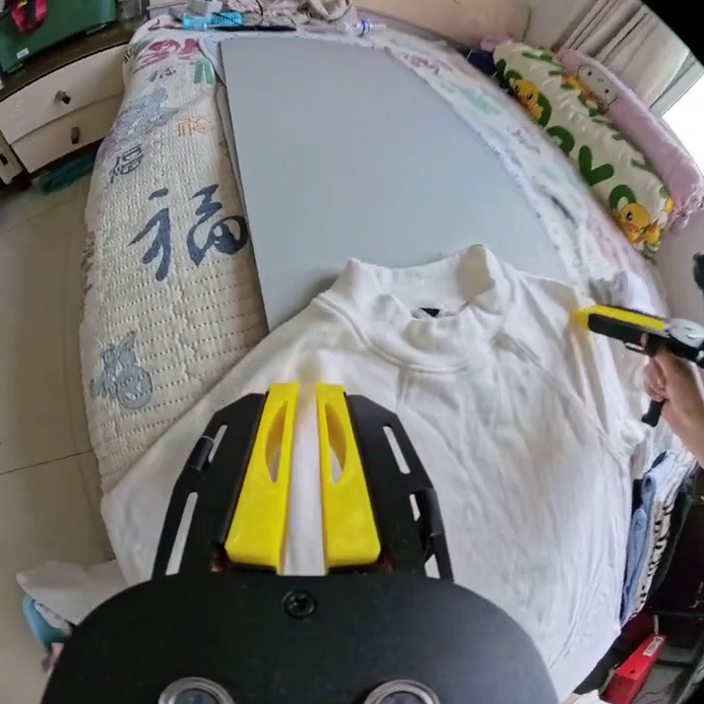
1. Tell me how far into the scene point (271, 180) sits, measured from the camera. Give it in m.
about 0.261 m
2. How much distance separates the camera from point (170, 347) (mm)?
about 195 mm
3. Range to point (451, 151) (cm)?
about 38.8 cm
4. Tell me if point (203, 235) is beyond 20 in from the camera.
nope
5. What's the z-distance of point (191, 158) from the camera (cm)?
about 25.4 cm
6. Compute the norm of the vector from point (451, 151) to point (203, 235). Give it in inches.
about 15.7 in
